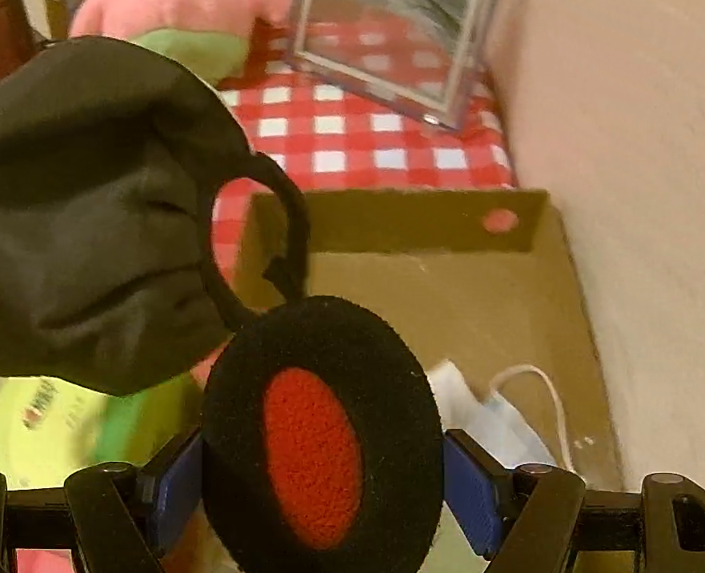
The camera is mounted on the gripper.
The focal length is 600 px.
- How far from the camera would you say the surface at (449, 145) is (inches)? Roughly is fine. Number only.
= 21
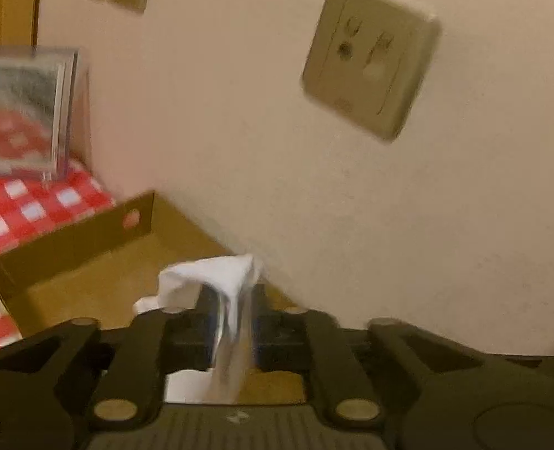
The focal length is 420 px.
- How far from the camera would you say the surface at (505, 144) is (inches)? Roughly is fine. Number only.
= 9
